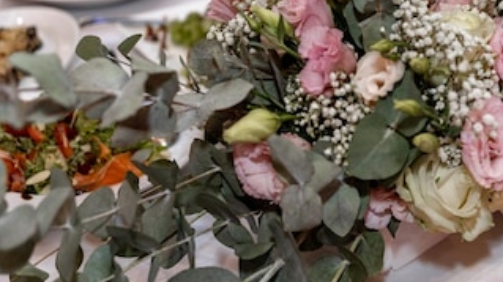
Measured in 3D, the distance from the food on plate near x=54, y=152 to the pink rose near x=494, y=144 is 0.42 metres.
The food on plate near x=54, y=152 is at a depth of 1.28 metres.
The point at x=476, y=109 and the point at x=286, y=257 sit about 0.19 metres from each other.
Looking through the camera, the point at x=476, y=109 is about 1.12 metres away.
The pink rose near x=494, y=144 is at a depth of 1.12 metres.
The vector from the point at x=453, y=204 to the point at x=290, y=16 has a length of 0.20 metres.
